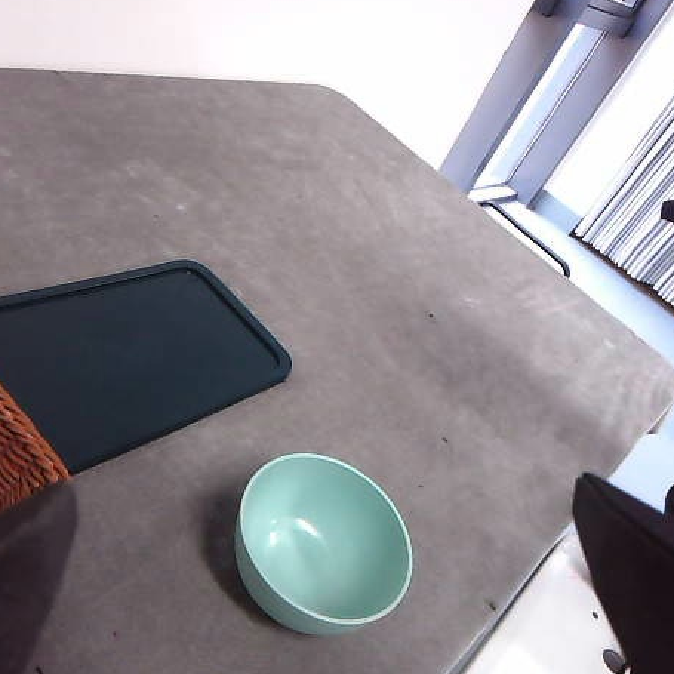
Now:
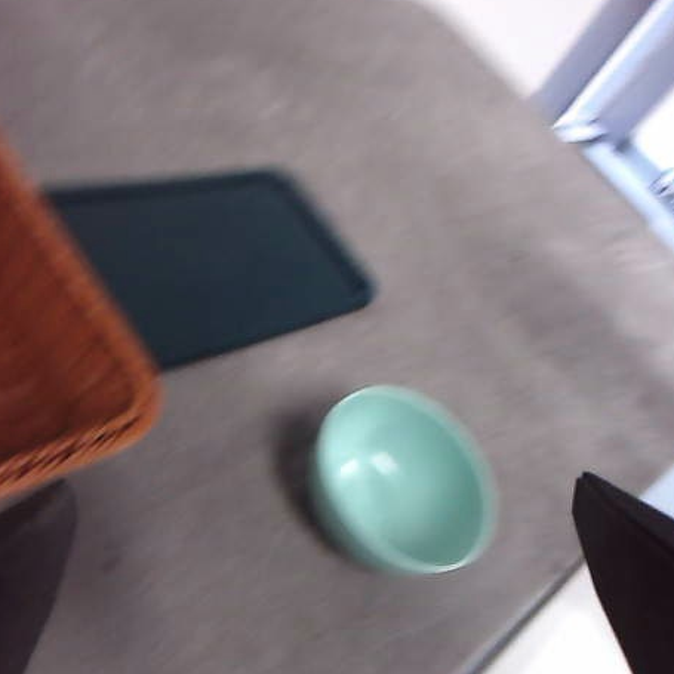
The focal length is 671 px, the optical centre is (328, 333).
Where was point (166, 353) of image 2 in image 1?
[85, 450]
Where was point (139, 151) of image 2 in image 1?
[54, 258]
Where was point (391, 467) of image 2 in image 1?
[319, 530]
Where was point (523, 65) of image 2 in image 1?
[428, 141]
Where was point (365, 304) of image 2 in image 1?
[285, 377]
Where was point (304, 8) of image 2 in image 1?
[209, 108]
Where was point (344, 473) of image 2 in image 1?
[271, 543]
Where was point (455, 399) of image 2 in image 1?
[379, 456]
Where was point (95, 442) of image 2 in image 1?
hidden
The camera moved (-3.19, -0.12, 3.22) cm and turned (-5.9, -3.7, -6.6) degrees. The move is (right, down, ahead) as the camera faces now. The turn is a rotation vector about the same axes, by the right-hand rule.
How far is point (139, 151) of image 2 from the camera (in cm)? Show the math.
Match in image 1: (54, 258)
Lens distortion: small
Without the rotation = (54, 258) rotated by (5.9, 3.7, 6.6) degrees = (113, 161)
Shift in x = 113 - 139 = -26 px
Pixels from centre = 113 - 328 = -215 px
Depth = (focal length · move right - pixels from centre · move ahead) / shift = (671 · (-3.19) - (-215) · 3.22) / (-26) = (-2140.49 - (-692.3)) / (-26) = -1448.19 / (-26) = 55.7 cm
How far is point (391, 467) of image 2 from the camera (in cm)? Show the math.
Match in image 1: (319, 530)
Lens distortion: small
Without the rotation = (319, 530) rotated by (5.9, 3.7, 6.6) degrees = (344, 457)
Shift in x = 344 - 391 = -47 px
Pixels from centre = 344 - 328 = 16 px
Depth = (focal length · move right - pixels from centre · move ahead) / shift = (671 · (-3.19) - 16 · 3.22) / (-47) = (-2140.49 - 51.52) / (-47) = -2192.01 / (-47) = 46.6 cm
